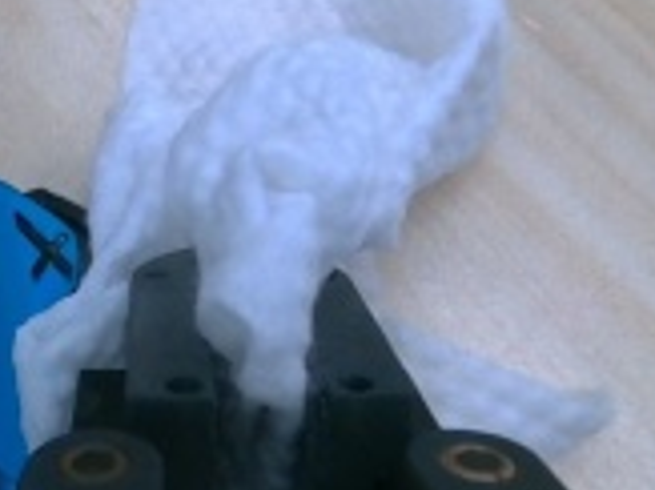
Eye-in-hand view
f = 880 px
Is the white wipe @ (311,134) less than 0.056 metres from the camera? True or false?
False

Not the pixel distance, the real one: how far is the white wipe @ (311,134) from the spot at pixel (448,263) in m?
0.043 metres

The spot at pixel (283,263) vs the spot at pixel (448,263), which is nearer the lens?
The spot at pixel (283,263)

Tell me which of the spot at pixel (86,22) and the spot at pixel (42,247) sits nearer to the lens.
The spot at pixel (42,247)

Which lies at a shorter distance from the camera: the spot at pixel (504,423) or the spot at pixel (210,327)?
The spot at pixel (210,327)

